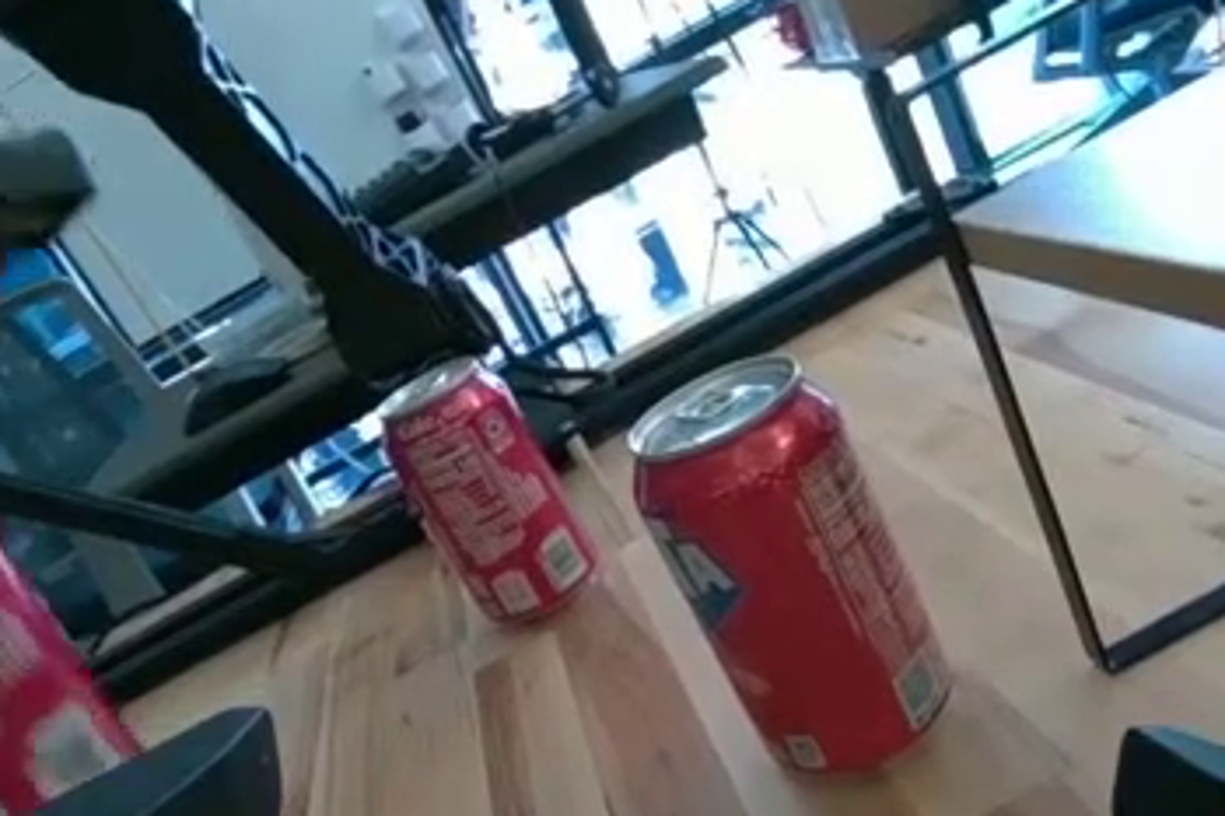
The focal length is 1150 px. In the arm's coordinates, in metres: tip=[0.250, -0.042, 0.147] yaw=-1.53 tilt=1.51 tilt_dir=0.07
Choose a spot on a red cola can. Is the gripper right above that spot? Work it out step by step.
Red cola can: at (467, 453)
Where the gripper would land: below the picture
Error right in the picture ≈ -0.119 m
Error up in the picture ≈ 0.406 m
Picture right, in the arm's axes = (cos(yaw), sin(yaw)) = (cos(-1.53), sin(-1.53)) = (0.041, -0.999)
Picture up, in the arm's axes = (-sin(yaw), cos(yaw)) = (0.999, 0.041)
Move = error right * picture right + error up * picture up = -0.119 * (0.041, -0.999) + 0.406 * (0.999, 0.041) = (0.401, 0.136) m
New position = tip + move = (0.250, -0.042) + (0.401, 0.136) = (0.651, 0.094) m
Distance to move = sqrt(0.401^2 + 0.136^2) = 0.423 m
Lined up (within 0.02 m)? 0.423 >= 0.02, so no
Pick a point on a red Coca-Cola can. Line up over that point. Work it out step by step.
Red Coca-Cola can: at (754, 502)
Where the gripper would land: below the picture
Error right in the picture ≈ 0.001 m
Error up in the picture ≈ 0.201 m
Picture right, in the arm's axes = (cos(yaw), sin(yaw)) = (cos(-1.53), sin(-1.53)) = (0.041, -0.999)
Picture up, in the arm's axes = (-sin(yaw), cos(yaw)) = (0.999, 0.041)
Move = error right * picture right + error up * picture up = 0.001 * (0.041, -0.999) + 0.201 * (0.999, 0.041) = (0.201, 0.007) m
New position = tip + move = (0.250, -0.042) + (0.201, 0.007) = (0.451, -0.035) m
Distance to move = sqrt(0.201^2 + 0.007^2) = 0.201 m
Lined up to begin with (within 0.02 m)? 0.201 >= 0.02, so no
